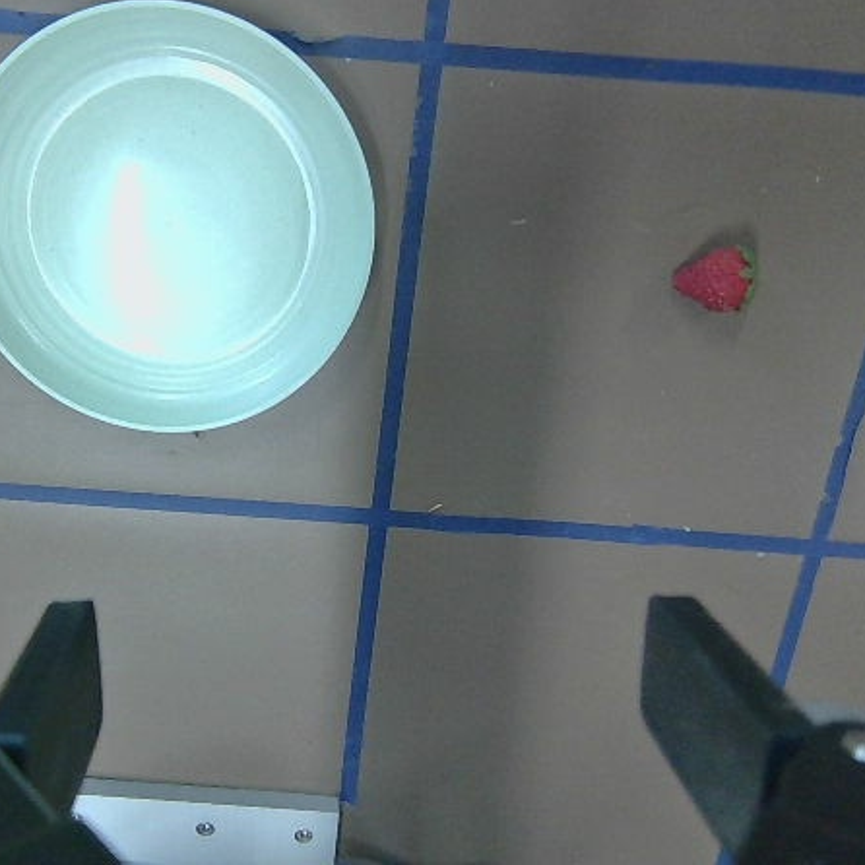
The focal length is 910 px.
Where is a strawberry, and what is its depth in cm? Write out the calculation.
Pixel: (718, 278)
Edge pixels: (714, 249), (714, 311)
Apparent size = 311 - 249 = 62 px
True size ≈ 2.9 cm
Distance = focal length × true size / apparent size = 910 × 2.9 / 62 = 42.6 cm
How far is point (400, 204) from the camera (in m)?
0.43
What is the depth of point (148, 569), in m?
0.50
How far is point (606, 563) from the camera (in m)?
0.50
